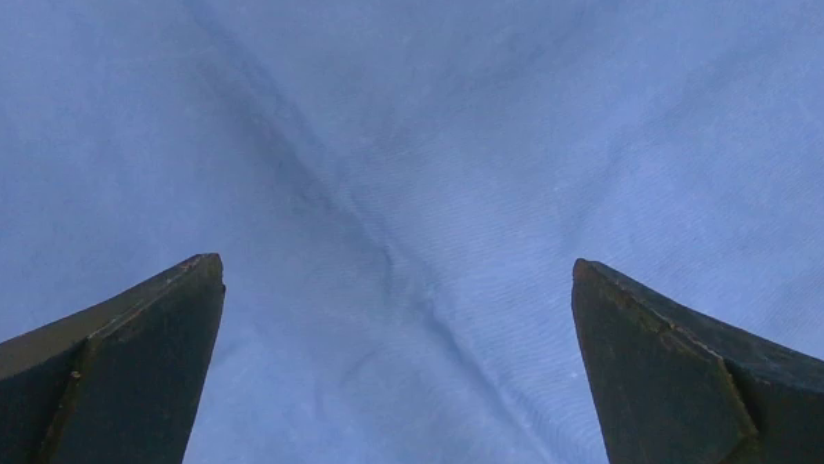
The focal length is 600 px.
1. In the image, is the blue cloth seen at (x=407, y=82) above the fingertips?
Yes
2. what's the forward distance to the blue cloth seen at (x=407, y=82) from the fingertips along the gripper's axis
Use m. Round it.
Approx. 0.11 m
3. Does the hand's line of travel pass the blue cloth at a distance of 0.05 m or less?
Yes
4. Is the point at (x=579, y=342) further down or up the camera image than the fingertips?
Down
